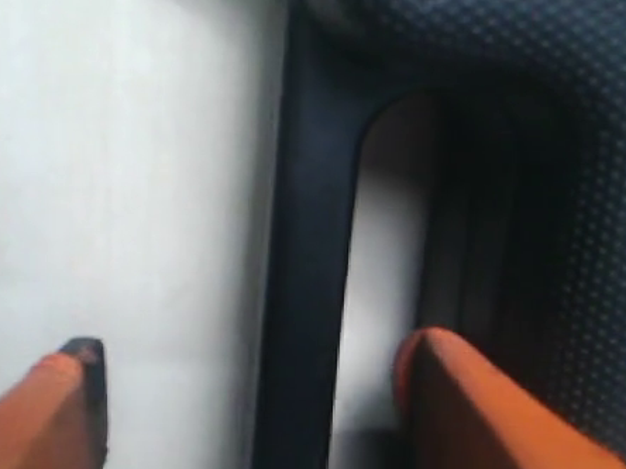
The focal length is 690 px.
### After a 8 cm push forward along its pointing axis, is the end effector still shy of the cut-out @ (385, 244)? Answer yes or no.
No

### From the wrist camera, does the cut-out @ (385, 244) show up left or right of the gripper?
Right

